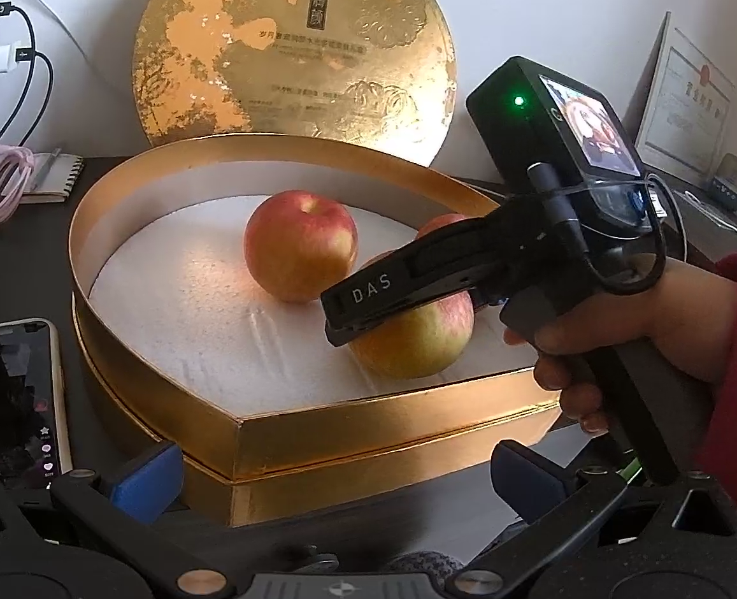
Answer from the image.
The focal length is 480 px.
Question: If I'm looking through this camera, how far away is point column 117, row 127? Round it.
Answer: 50 centimetres

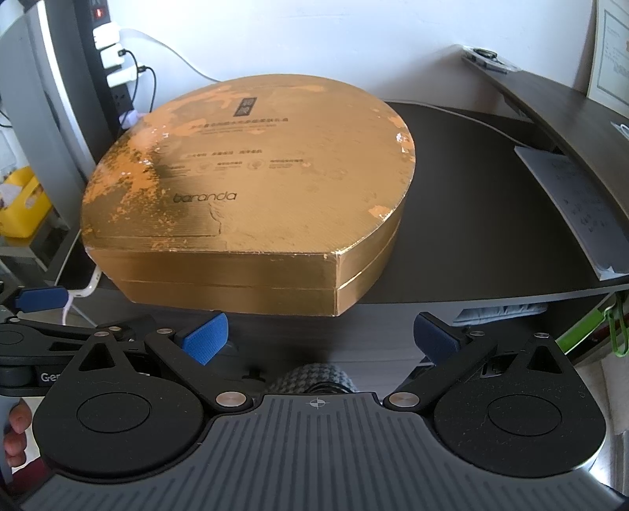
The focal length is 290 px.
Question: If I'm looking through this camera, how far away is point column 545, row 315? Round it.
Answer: 49 centimetres

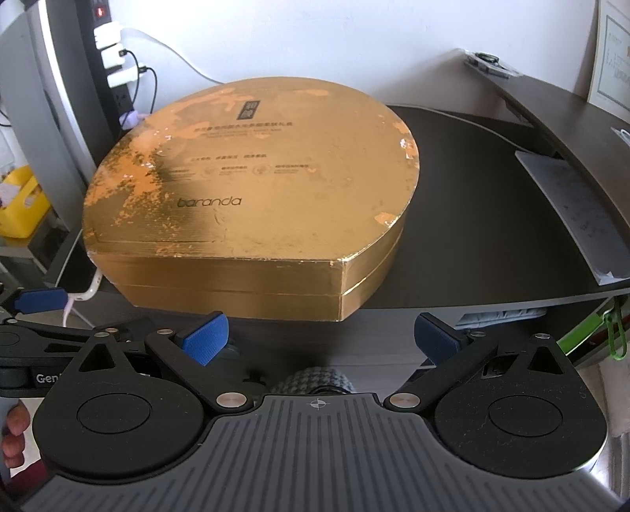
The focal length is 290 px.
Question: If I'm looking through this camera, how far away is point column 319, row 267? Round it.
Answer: 20 centimetres

